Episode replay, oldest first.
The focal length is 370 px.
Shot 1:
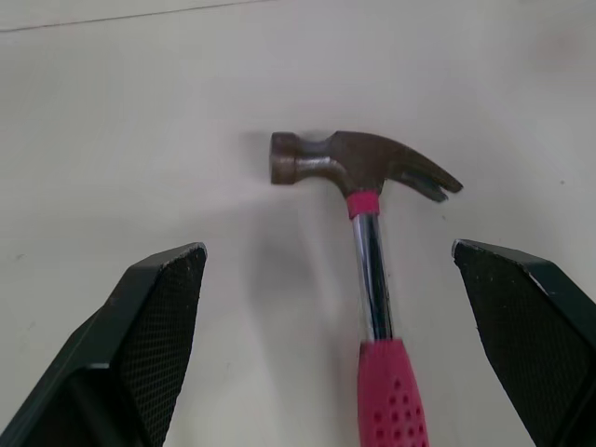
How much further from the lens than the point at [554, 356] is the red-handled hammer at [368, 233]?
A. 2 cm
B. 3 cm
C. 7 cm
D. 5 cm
C. 7 cm
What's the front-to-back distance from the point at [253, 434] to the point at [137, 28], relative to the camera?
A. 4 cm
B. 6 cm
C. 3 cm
A. 4 cm
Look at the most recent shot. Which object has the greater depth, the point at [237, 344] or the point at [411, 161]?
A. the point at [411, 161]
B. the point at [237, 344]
A. the point at [411, 161]
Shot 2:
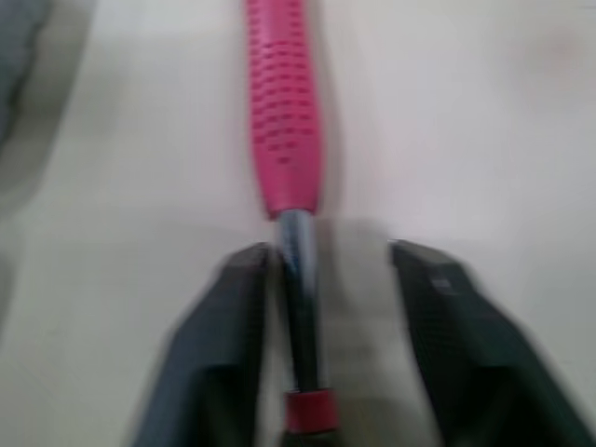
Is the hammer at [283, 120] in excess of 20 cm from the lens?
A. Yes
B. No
B. No
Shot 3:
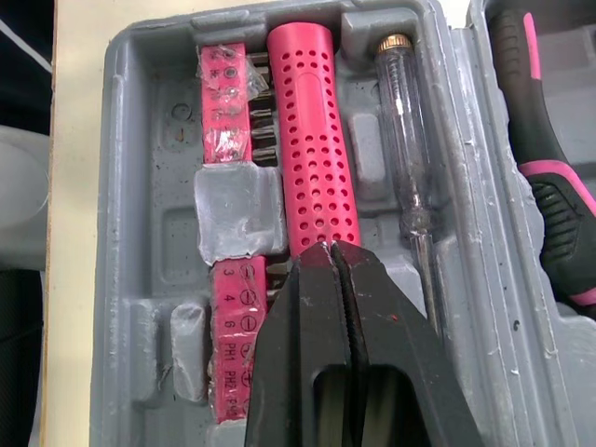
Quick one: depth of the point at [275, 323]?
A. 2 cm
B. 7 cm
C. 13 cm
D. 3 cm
B. 7 cm
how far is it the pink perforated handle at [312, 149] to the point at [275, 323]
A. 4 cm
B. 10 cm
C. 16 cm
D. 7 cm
D. 7 cm
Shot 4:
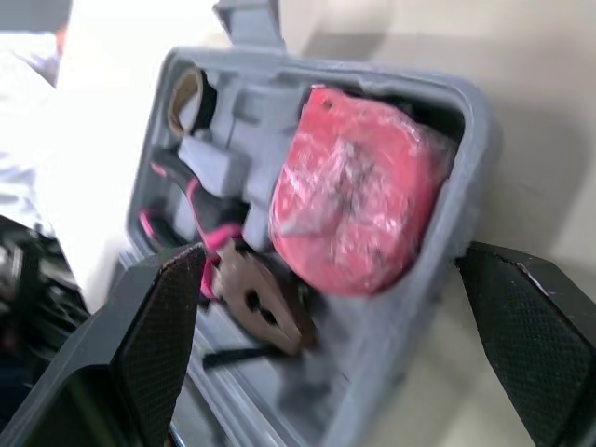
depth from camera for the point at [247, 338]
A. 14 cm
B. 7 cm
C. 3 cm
A. 14 cm
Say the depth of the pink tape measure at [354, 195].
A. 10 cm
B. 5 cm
A. 10 cm
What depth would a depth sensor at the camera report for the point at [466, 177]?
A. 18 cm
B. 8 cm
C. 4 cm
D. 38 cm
B. 8 cm
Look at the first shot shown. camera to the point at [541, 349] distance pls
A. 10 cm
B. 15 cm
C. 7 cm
C. 7 cm
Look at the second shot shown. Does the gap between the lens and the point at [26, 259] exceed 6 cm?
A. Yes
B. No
A. Yes
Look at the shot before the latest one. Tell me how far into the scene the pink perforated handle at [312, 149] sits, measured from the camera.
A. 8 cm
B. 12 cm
B. 12 cm
